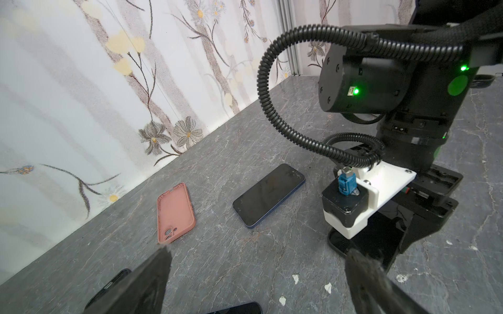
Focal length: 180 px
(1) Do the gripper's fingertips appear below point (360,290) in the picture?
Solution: no
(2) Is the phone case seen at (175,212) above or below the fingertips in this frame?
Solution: above
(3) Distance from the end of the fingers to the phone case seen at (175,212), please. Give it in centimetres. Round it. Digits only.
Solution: 36
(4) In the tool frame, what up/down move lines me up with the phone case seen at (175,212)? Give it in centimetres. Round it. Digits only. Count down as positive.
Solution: 20
